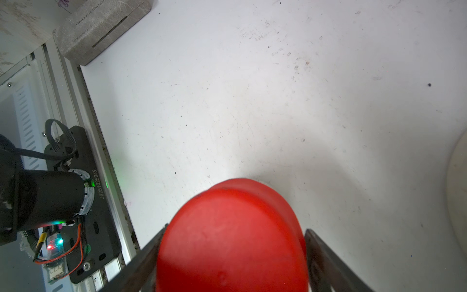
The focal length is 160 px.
the red lid distance from fingertips ... 0.03 metres.
